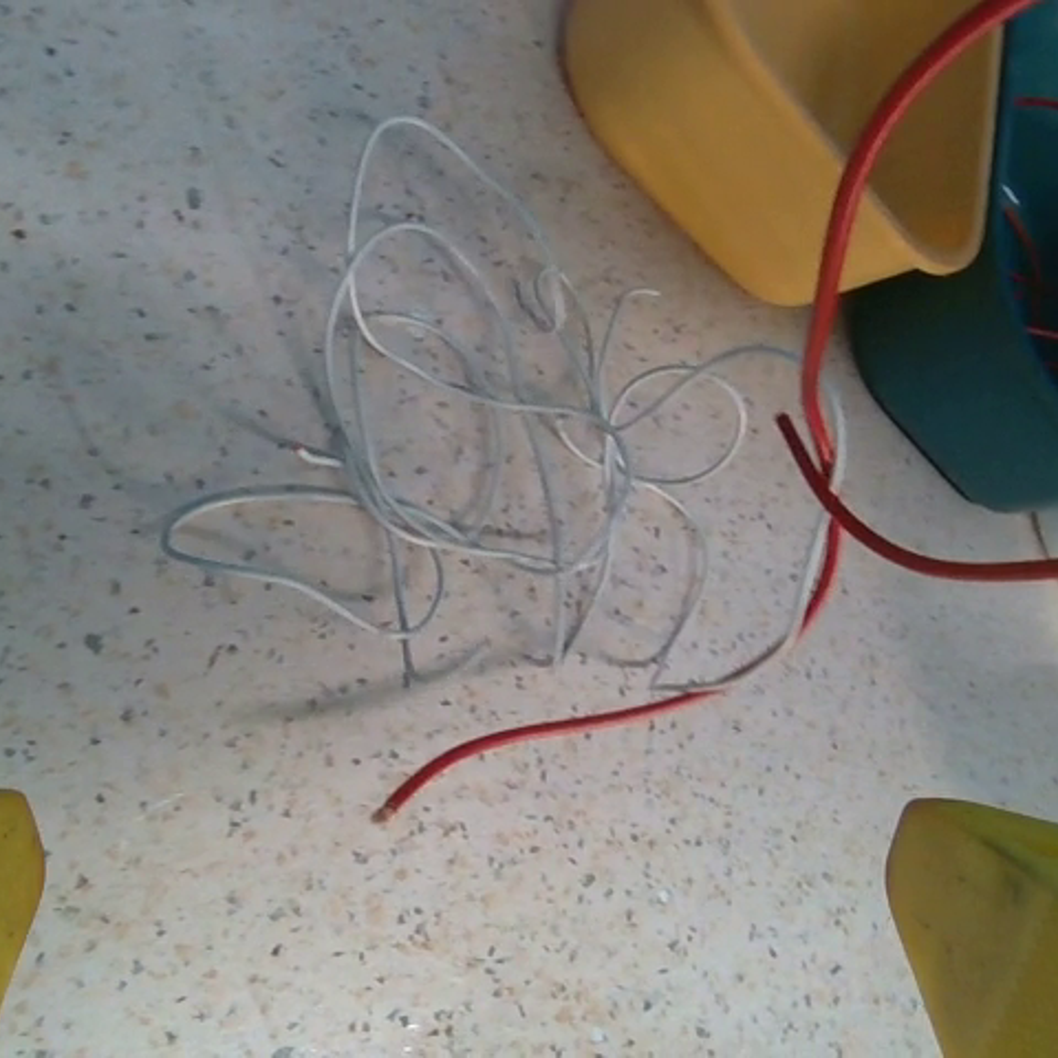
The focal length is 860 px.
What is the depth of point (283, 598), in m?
0.194
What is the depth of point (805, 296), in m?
0.306
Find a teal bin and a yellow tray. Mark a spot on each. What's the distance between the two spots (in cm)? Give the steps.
Teal bin: pixel (1034, 424), depth ≈ 32.4 cm
Yellow tray: pixel (730, 104), depth ≈ 24.5 cm
Gap across the image ≈ 16.5 cm
Depth gap = 32.4 - 24.5 = 7.9 cm
Total distance = √(gap across the image² + depth gap²) = √(16.5² + 7.9²) = 18.3 cm
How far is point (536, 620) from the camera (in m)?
0.235
